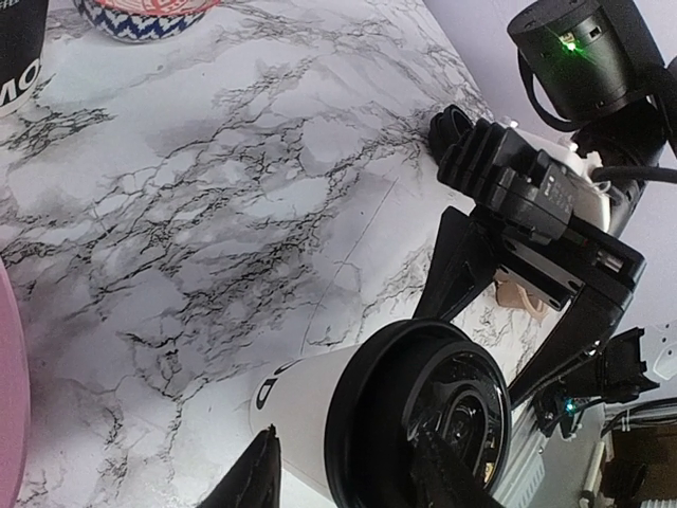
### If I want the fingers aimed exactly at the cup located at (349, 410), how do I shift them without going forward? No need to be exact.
right 0 mm, up 7 mm

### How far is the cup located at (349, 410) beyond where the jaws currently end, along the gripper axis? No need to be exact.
8 mm

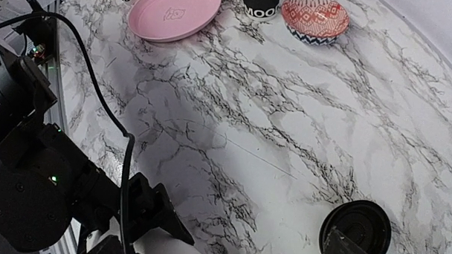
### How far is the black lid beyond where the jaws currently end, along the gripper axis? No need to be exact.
125 mm

